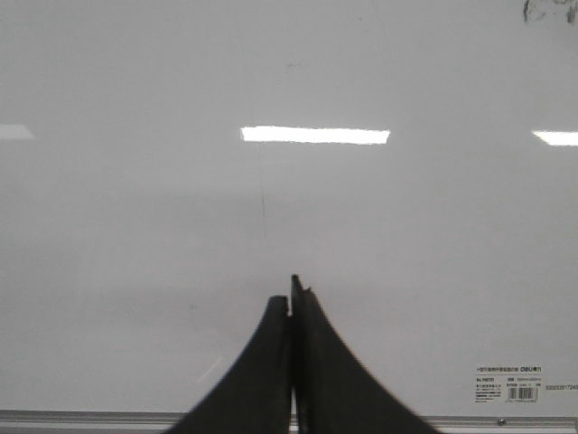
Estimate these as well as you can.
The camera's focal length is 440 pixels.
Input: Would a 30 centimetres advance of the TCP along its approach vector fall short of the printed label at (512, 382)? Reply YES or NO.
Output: NO
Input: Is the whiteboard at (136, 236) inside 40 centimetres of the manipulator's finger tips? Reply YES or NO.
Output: YES
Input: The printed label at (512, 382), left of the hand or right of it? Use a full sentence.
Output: Relative to the end effector, the printed label at (512, 382) falls on the right.
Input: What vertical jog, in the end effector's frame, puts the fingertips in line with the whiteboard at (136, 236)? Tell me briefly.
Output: It's 5.8 centimetres down.
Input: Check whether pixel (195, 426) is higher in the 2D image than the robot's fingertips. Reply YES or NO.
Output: NO.
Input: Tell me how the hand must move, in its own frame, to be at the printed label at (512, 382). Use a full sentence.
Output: Move 16.2 centimetres to the right, 16.5 centimetres down and 16.6 centimetres forward.
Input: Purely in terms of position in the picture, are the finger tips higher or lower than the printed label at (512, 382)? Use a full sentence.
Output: The finger tips are higher in the picture.
